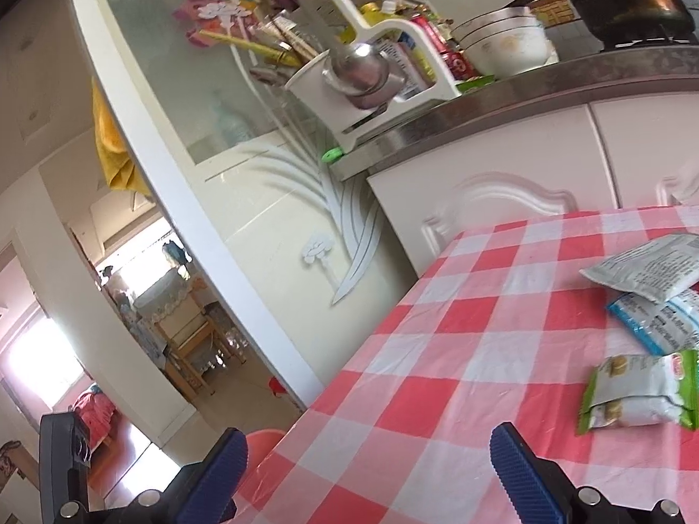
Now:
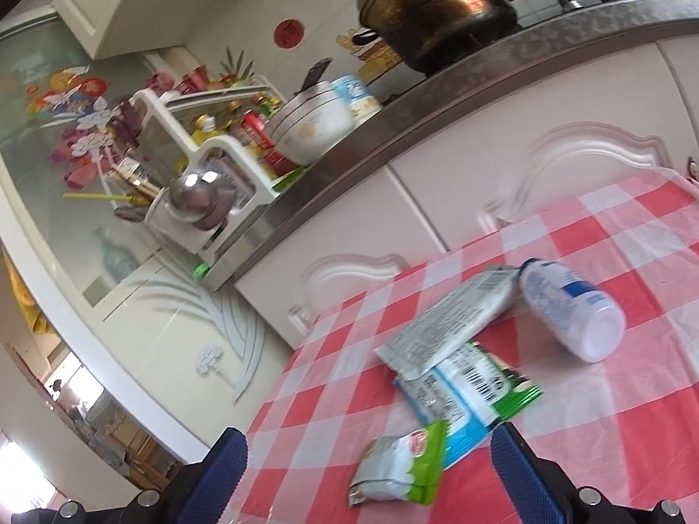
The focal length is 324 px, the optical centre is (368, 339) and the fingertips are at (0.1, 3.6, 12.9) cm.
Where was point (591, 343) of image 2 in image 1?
out of view
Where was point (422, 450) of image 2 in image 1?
[682, 374]
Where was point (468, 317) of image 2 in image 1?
[693, 265]
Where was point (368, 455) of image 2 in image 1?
[620, 370]
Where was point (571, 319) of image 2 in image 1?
out of view
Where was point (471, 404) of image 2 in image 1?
out of view
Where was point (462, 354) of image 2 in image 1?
[689, 296]
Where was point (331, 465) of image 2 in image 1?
[535, 382]
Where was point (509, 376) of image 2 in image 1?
out of view
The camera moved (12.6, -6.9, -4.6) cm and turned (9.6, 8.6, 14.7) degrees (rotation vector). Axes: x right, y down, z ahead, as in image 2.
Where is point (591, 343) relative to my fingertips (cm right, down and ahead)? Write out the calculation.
Same point in image 1: out of view, so can't triangulate
Depth ≈ 14.9 cm
Right of the camera ≈ 12.4 cm
Down from the camera ≈ 0.2 cm
Offset = (right, down, depth) - fingertips = (12.4, 0.2, 14.9) - (0.1, 3.6, 12.9) = (12.3, -3.4, 2.0) cm
Between the fingers? no
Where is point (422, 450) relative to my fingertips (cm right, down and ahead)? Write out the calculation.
Same point in image 1: (682, 374)
Lens distortion: too large to triangulate
Depth ≈ 18.5 cm
Right of the camera ≈ 3.2 cm
Down from the camera ≈ 6.6 cm
Offset = (right, down, depth) - fingertips = (3.2, 6.6, 18.5) - (0.1, 3.6, 12.9) = (3.1, 3.0, 5.6) cm
Between the fingers? no
